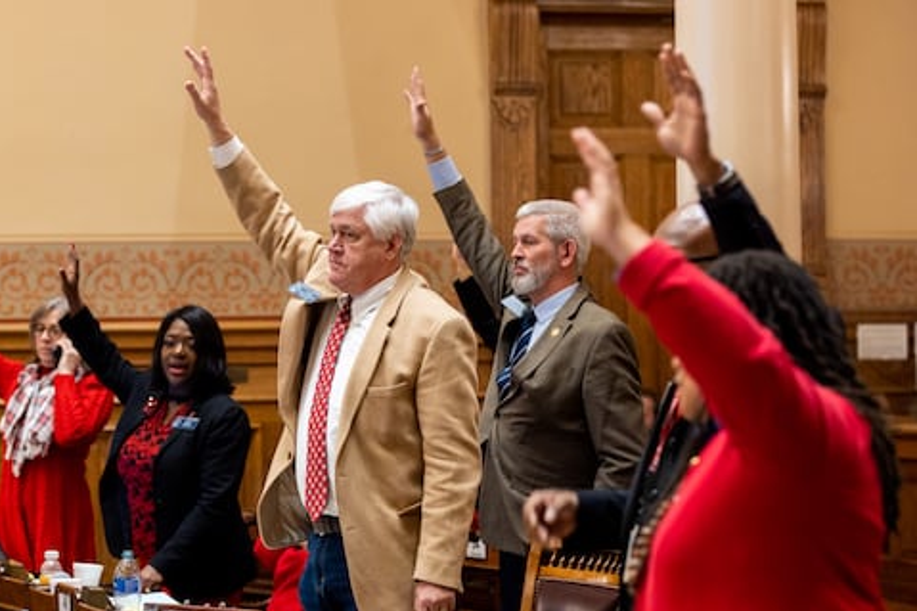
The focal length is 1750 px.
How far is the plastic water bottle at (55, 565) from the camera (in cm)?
506.6
